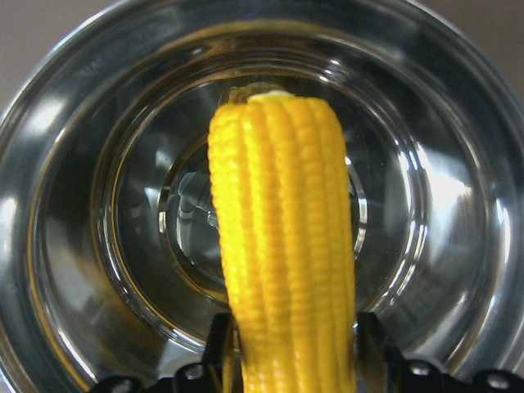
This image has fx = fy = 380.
- What's the z-distance of the corn at (277, 146) from the camera? Tell me briefly.
- I'd say 13.5 centimeters.
- For alignment with the corn at (277, 146), how should the TCP move sideways and vertically in the tool frame? Tell me briefly.
- Approximately 0.8 centimeters to the left and 7.8 centimeters up.
